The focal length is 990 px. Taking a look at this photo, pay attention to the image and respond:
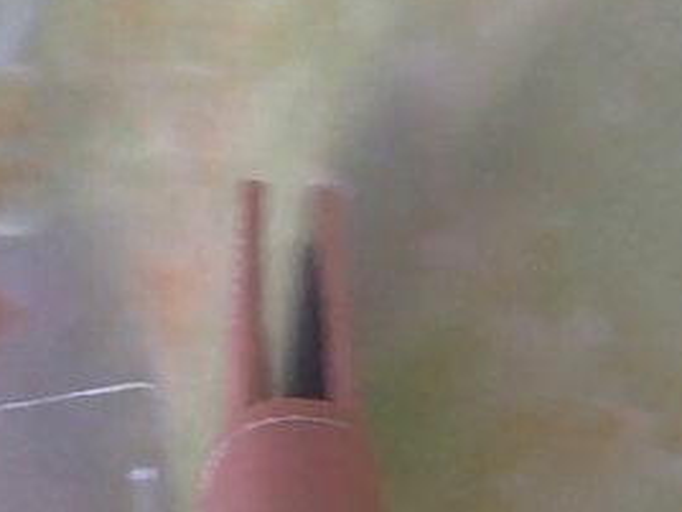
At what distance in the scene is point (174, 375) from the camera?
242 mm

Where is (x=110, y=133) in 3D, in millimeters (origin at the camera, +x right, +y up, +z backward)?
(-61, 32, -259)

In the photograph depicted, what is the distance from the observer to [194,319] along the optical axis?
23.1 cm

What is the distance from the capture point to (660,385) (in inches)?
5.15

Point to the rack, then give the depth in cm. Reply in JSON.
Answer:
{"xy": [16, 505], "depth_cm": 36.0}

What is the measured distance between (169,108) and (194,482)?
90mm

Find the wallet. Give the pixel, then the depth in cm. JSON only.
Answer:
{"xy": [286, 467], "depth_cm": 10.8}

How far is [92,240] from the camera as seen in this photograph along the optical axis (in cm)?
27.6

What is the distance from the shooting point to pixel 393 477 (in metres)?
0.18

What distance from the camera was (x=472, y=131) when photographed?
0.506ft

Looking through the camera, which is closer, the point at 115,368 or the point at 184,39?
the point at 184,39

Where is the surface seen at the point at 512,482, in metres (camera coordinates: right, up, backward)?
(0.026, -0.035, -0.153)

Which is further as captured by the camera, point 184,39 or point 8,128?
point 8,128

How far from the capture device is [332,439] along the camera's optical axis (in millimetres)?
112

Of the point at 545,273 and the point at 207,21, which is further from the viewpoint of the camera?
the point at 207,21

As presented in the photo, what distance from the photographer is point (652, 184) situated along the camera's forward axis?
130 mm

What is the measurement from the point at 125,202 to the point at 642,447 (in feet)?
0.52

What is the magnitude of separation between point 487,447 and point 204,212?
9.3 cm

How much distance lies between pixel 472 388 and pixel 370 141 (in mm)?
46
